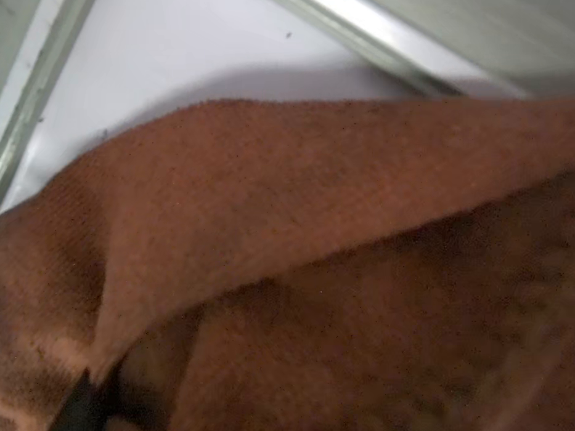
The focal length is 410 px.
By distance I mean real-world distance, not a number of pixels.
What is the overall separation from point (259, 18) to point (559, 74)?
0.197 ft

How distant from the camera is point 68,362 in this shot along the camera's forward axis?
0.091 meters

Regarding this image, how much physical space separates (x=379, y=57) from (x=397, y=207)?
0.033 m

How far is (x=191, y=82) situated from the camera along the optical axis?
0.098 metres

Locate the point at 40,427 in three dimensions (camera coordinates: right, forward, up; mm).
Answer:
(-56, 90, -45)

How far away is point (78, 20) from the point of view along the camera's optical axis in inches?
3.79

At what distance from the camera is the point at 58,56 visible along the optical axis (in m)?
0.099

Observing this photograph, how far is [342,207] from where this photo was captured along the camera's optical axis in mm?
83

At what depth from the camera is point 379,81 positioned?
9.6 cm

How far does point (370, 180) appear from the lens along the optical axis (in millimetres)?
83

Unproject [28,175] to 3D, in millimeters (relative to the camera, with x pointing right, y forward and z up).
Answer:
(-76, 108, 10)

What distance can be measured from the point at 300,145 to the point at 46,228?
0.202ft

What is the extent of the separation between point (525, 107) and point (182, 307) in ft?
0.230

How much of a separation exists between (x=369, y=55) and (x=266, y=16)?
2.4 cm

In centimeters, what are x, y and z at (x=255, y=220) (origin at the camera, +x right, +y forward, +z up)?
(-0.7, 8.3, -0.1)

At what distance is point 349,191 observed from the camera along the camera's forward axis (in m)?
0.083

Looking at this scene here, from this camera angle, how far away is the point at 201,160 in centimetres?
8.7
